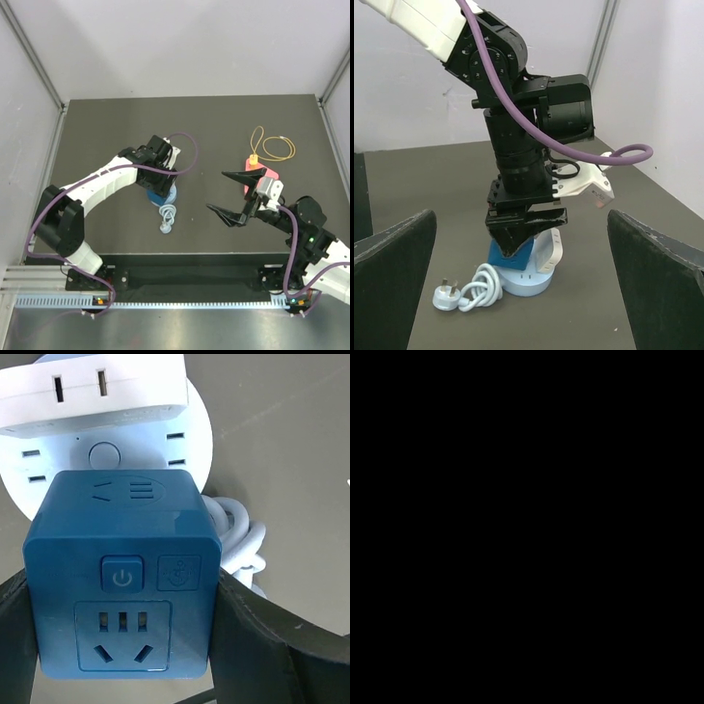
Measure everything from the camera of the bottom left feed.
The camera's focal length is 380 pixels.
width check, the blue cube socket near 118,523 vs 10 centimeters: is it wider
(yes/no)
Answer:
No
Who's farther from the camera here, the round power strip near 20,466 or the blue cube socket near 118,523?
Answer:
It would be the round power strip.
